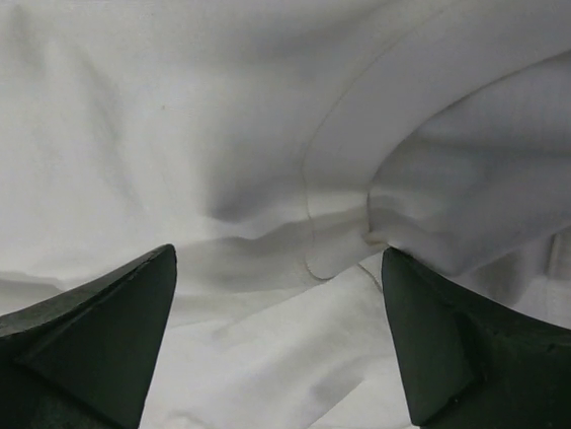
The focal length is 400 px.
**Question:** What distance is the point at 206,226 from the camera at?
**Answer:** Approx. 166 mm

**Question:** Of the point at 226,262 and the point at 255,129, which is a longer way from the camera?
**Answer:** The point at 226,262

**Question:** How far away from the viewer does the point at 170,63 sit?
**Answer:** Approx. 128 mm

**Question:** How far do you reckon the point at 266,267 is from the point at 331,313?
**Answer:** Approx. 37 mm

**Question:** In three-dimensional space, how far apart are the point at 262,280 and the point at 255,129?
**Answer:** Approx. 71 mm

